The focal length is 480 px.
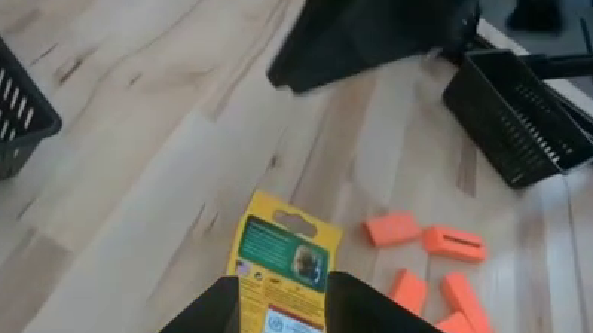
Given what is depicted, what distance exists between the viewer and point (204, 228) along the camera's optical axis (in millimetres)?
300

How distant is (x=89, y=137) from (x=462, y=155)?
371 mm

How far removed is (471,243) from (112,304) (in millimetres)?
300

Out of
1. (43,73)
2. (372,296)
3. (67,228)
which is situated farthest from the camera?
(43,73)

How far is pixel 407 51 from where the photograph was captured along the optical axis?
24.7 centimetres

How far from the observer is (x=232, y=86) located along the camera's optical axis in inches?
15.53

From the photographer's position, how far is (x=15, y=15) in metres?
0.323

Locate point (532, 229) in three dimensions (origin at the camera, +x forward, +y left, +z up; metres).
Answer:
(0.499, -0.232, -0.064)

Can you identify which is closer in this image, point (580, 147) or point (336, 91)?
point (336, 91)

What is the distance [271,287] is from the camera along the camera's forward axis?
28.9 cm

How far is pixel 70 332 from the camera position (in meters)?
0.223

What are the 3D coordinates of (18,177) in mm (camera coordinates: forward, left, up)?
(256, 156, -6)

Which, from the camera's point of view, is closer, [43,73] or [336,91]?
[43,73]

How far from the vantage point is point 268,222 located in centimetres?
31.4

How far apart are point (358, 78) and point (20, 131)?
0.336 metres

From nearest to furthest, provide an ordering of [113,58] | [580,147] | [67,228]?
[67,228] → [113,58] → [580,147]

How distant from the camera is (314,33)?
0.261m

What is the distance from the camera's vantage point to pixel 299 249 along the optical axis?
31.5cm

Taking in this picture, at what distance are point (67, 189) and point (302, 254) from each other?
151mm

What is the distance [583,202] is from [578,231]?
0.060m

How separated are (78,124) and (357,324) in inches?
10.50

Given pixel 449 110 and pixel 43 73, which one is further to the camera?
pixel 449 110

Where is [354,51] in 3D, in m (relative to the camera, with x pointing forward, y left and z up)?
(0.240, -0.027, 0.054)
